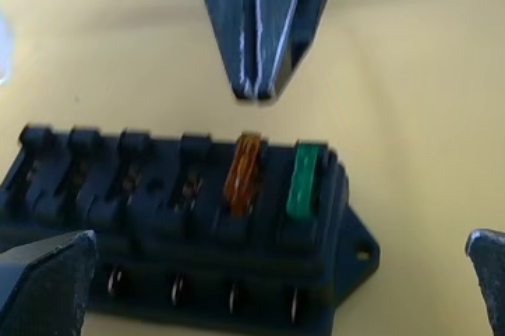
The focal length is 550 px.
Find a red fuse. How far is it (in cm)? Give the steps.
Position in the image: (240, 187)
Edge pixels: (235, 215), (251, 134)
Span in the image = √((251 − 235)² + (215 − 134)²) = 83 px
Physical span ≈ 2.2 cm
Depth = focal length × physical span ÷ span in the image = 550 × 2.2 ÷ 83 = 14.6 cm
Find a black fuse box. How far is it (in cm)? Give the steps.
Position in the image: (207, 246)
Edge pixels: (168, 322), (193, 135)
Span in the image = √((193 − 168)² + (322 − 135)²) = 189 px
Physical span ≈ 5.0 cm
Depth = focal length × physical span ÷ span in the image = 550 × 5.0 ÷ 189 = 14.6 cm
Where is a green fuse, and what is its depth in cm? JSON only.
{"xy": [300, 198], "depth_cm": 13.0}
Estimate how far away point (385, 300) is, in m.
0.142
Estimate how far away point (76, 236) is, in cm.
9.5
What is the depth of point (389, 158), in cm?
16.9
